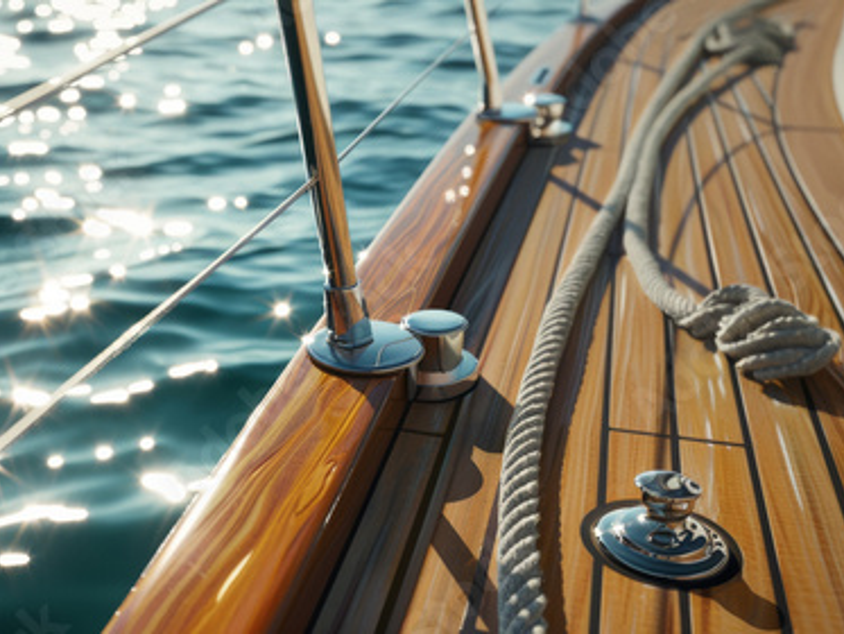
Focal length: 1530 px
pixel (12,481) vs the chrome deck fitting @ (664,535), which is further away
=> The more distant is pixel (12,481).
does pixel (485,472) exceed 800 mm in distance from the camera
Return a boolean.
=> true
Measure the straight-line distance from the chrome deck fitting @ (664,535) to the rope knot @ (763,333). No need to be exact.
=> Somewhere around 263 mm.
